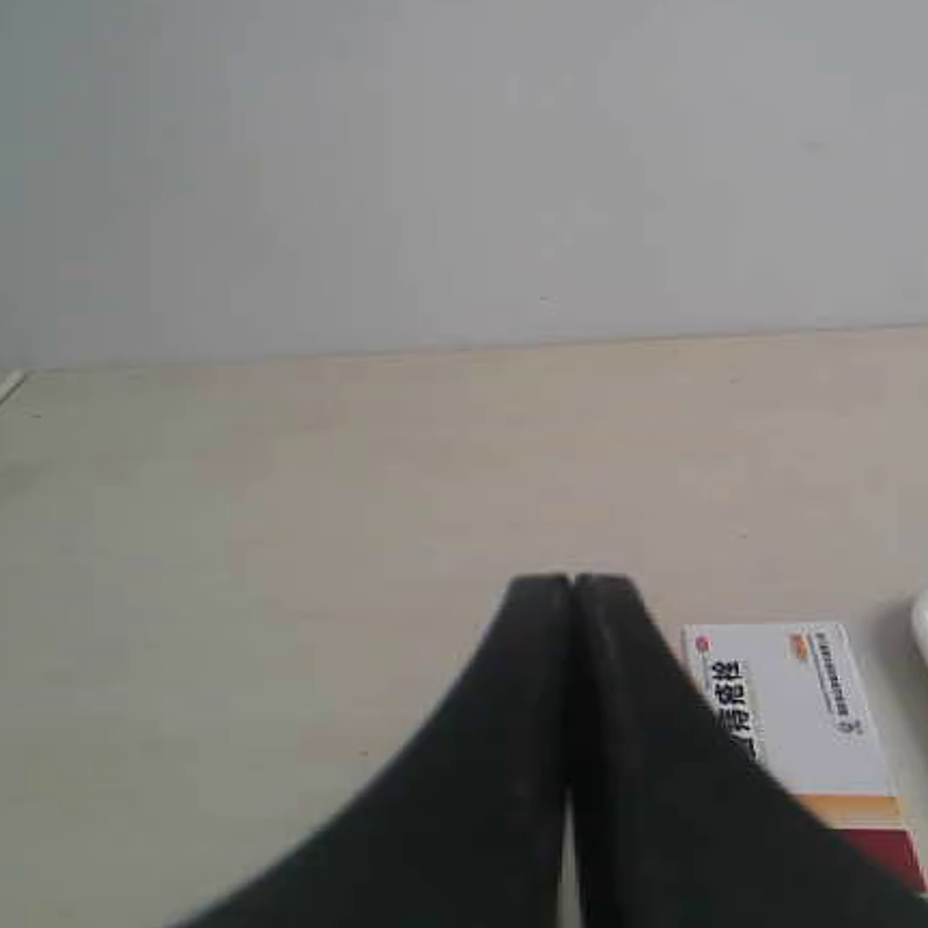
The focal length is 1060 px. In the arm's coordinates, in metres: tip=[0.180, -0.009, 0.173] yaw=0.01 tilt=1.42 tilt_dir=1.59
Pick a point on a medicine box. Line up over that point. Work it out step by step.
Medicine box: pixel (812, 728)
Where the gripper would land: below the image
Gap right in the image ≈ 0.072 m
Gap up in the image ≈ 0.181 m
Image right, in the arm's axes = (cos(yaw), sin(yaw)) = (cos(0.01), sin(0.01)) = (1.000, 0.010)
Image up, in the arm's axes = (-sin(yaw), cos(yaw)) = (-0.010, 1.000)
Move = gap right · image right + gap up · image up = 0.072 · (1.000, 0.010) + 0.181 · (-0.010, 1.000) = (0.070, 0.182) m
Goal = tip + move = (0.180, -0.009) + (0.070, 0.182) = (0.250, 0.173) m
Length of the move = √(0.070² + 0.182²) = 0.195 m
Lined up before the move (within 0.02 m)? 0.195 ≥ 0.02, so no
